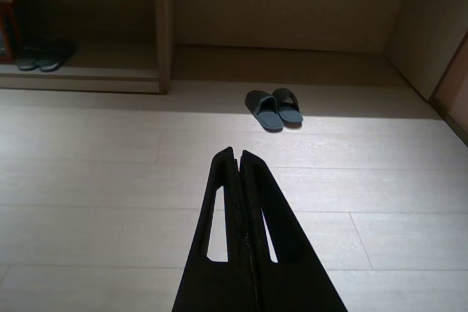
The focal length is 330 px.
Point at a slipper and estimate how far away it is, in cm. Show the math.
Location: (259, 101)
Endpoints: (256, 118), (276, 102)
Size in the image = sqrt((276 - 256)**2 + (118 - 102)**2) = 26 px
Actual size ~ 10.6 cm
Depth = focal length * actual size / size in the image = 330 * 10.6 / 26 = 134.5 cm
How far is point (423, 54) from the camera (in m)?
1.501
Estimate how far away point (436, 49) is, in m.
1.421
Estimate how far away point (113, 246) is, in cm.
86.0
